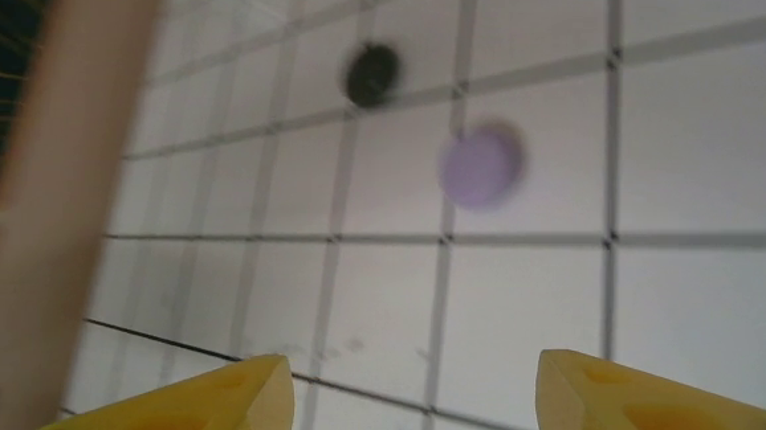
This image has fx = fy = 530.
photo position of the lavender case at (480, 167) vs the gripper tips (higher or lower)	higher
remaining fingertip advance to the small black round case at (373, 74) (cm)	31
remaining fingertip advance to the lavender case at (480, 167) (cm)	20
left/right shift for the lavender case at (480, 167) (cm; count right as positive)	+4
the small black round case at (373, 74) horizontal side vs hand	left
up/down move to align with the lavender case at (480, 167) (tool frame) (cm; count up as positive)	-5
